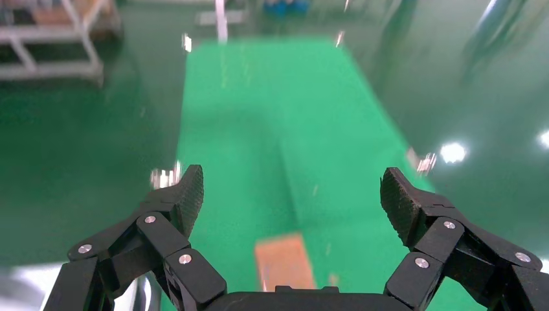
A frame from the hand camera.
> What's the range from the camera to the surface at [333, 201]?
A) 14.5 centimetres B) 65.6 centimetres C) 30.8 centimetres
B) 65.6 centimetres
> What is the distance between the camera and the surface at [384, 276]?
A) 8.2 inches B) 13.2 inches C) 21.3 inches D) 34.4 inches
C) 21.3 inches
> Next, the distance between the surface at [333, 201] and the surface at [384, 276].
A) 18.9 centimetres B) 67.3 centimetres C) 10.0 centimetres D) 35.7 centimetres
A) 18.9 centimetres
